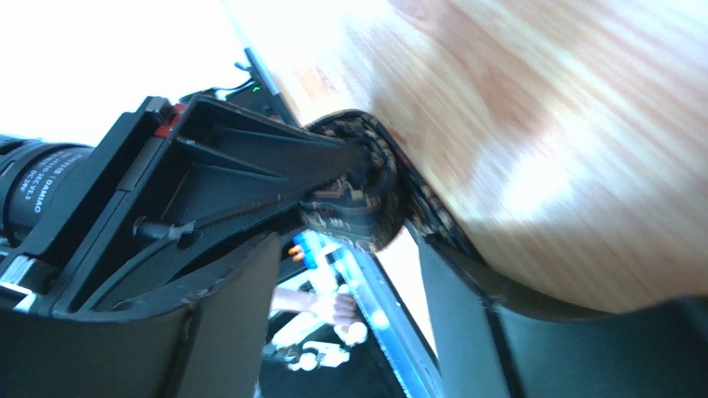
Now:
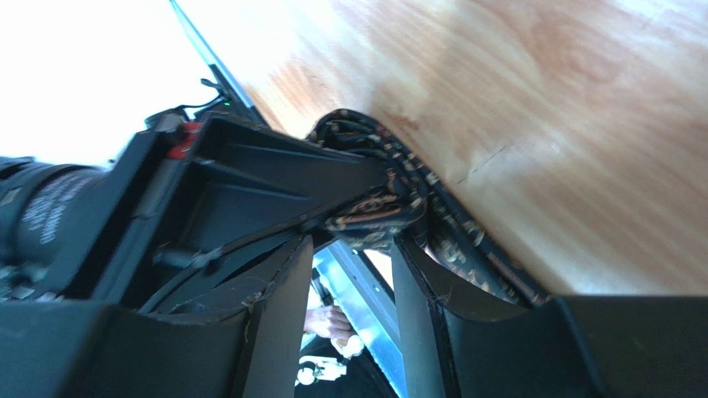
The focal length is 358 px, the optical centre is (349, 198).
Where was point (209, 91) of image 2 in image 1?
[241, 75]
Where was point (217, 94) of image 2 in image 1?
[248, 78]
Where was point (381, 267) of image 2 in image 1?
[383, 262]
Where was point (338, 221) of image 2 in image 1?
moved
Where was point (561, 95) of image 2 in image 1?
[506, 139]
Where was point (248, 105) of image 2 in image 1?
[273, 92]
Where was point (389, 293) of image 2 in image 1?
[391, 287]
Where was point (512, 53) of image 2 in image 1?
[470, 94]
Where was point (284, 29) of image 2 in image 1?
[301, 30]
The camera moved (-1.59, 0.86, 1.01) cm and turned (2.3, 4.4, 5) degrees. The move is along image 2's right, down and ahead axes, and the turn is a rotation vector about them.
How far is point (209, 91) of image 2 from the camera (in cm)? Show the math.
In image 1: (241, 75)
Lens distortion: small
With the camera's turn undone = (241, 75) rotated by (-2.3, -4.4, -5) degrees = (202, 99)
Disparity in y = 99 - 91 = 8 px, too small to triangulate
Depth by eye ~ 59.5 cm
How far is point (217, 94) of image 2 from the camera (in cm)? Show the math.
In image 1: (248, 78)
Lens distortion: small
With the camera's turn undone = (248, 78) rotated by (-2.3, -4.4, -5) degrees = (209, 101)
Disparity in x = 209 - 217 = -8 px, too small to triangulate
Depth by eye ~ 57.0 cm
